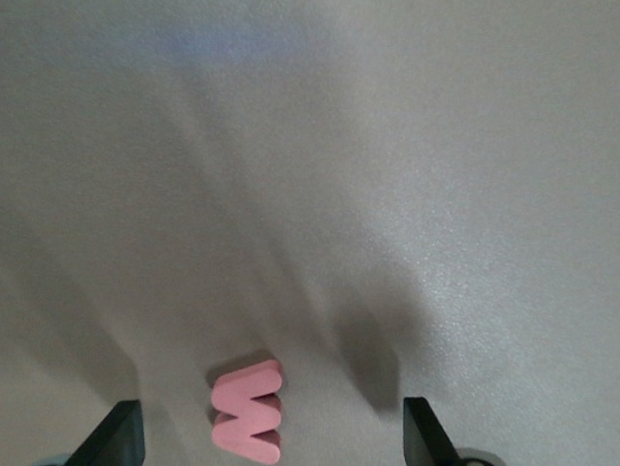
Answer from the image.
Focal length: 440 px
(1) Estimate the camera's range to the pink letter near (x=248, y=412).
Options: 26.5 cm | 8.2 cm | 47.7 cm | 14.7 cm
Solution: 14.7 cm
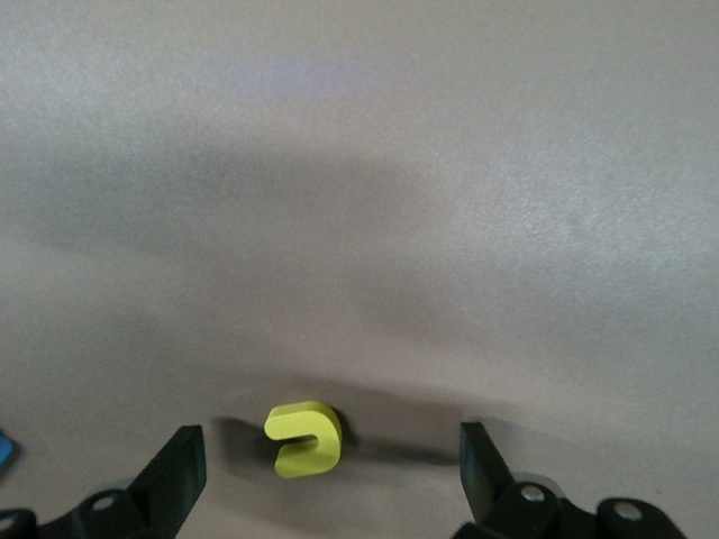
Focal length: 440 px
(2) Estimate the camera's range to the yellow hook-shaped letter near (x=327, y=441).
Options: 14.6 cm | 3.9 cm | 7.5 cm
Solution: 14.6 cm
